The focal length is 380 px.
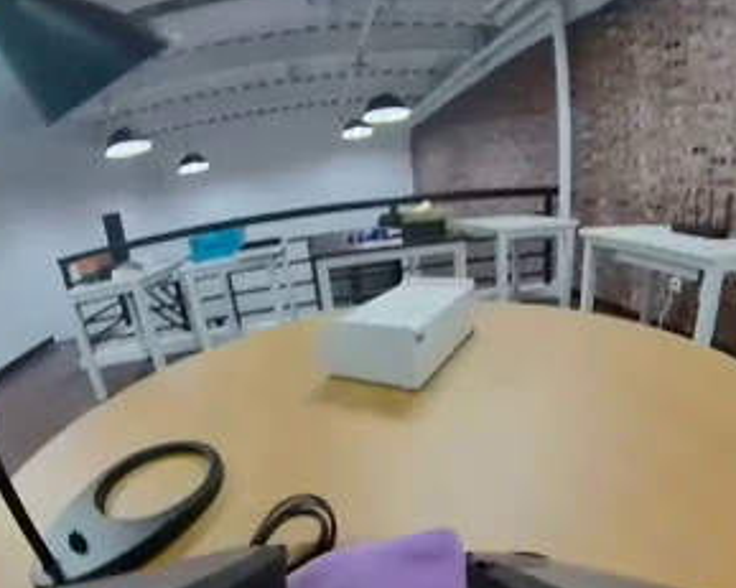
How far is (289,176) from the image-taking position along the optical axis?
579.5 cm

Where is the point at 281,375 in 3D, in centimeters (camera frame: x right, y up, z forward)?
(-13.0, -11.9, 55.2)

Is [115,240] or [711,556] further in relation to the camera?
[115,240]

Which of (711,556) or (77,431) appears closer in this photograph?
(711,556)

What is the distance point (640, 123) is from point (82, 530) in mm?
3105

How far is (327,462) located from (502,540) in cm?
18.0

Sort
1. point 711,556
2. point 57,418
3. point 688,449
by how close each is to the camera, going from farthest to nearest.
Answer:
point 57,418 > point 688,449 > point 711,556

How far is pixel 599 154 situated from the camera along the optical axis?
259.7cm

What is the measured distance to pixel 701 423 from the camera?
30.5 centimetres

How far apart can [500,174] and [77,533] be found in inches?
180.44

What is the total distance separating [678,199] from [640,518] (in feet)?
8.331

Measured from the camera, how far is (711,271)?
3.675 ft

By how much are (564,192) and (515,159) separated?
1.068 m

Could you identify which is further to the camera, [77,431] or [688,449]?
[77,431]

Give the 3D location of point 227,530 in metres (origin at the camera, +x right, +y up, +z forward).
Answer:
(-0.116, -0.188, 0.262)

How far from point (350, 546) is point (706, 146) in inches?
102.91

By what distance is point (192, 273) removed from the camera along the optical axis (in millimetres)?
2075

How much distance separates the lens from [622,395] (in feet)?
1.245

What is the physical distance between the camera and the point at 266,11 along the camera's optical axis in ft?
9.218

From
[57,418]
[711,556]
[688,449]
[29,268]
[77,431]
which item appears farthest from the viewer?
[29,268]

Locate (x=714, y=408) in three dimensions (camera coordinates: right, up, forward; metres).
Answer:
(0.387, -0.112, 0.324)

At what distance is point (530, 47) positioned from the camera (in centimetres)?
317.8

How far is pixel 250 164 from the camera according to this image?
5.691 m
